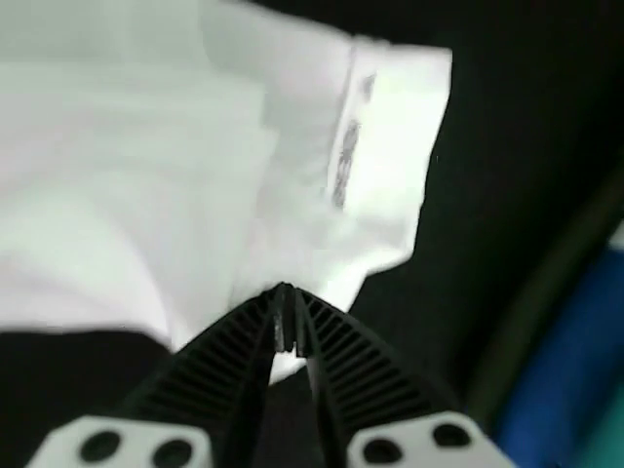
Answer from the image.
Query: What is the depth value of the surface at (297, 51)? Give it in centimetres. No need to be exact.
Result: 14 centimetres.
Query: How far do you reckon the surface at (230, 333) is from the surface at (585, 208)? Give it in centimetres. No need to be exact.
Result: 13 centimetres.
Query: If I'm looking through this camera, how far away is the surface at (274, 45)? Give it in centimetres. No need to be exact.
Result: 14 centimetres.
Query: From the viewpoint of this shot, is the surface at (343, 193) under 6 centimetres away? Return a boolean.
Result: False
